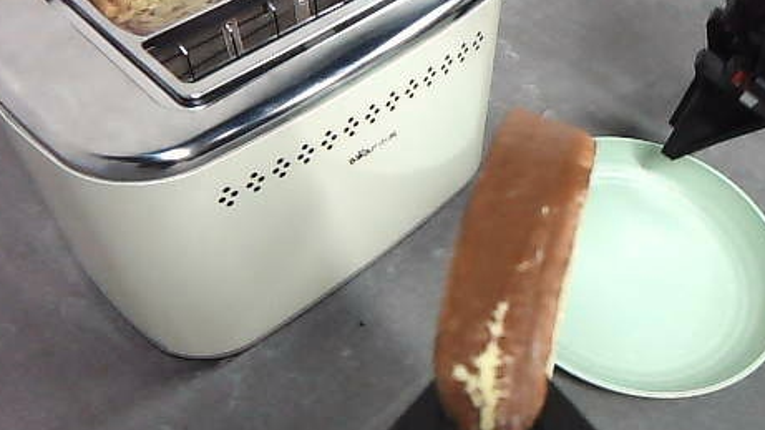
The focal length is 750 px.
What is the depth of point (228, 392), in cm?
43.1
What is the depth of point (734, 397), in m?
0.461
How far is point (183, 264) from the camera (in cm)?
35.0
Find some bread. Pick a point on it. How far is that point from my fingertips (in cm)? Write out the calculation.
Where the fingertips would meet: pixel (498, 386), depth ≈ 12.3 cm
Bread: pixel (505, 288), depth ≈ 9.2 cm
Ahead = object depth - fingertip depth = 9.2 - 12.3 = -3.1 cm
Right of the fingertips ≈ 0.1 cm
Down from the fingertips ≈ -2.0 cm
Distance = √(ahead² + right² + down²) = √((-3.1)² + 0.1² + (-2.0)²) = 3.7 cm
